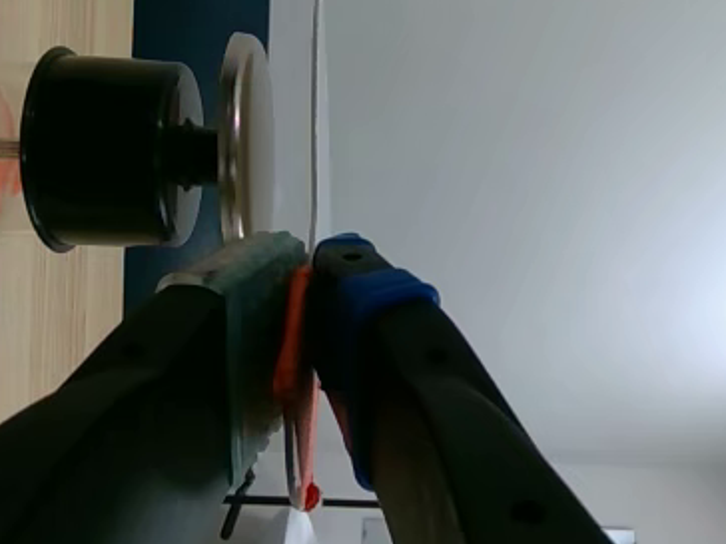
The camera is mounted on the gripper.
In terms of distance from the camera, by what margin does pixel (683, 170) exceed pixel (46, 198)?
1.23 meters.
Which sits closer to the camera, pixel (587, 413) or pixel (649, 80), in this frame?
Pixel (649, 80).
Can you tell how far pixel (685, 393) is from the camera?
2.11 meters.
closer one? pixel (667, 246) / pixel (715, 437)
Pixel (667, 246).
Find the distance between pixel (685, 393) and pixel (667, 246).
0.72 meters.
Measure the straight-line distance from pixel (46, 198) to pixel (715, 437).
2.53 meters.
